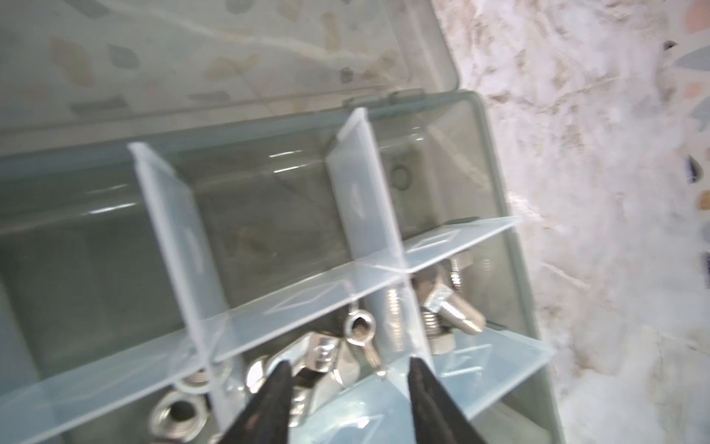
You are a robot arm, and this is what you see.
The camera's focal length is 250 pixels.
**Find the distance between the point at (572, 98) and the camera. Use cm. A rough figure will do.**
23

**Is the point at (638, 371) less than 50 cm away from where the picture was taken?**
yes

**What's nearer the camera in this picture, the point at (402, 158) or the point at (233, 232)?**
point at (233, 232)

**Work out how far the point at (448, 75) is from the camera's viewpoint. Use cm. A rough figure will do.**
18

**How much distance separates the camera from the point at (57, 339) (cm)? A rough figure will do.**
10

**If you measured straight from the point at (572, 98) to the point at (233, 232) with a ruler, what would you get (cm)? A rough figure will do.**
31

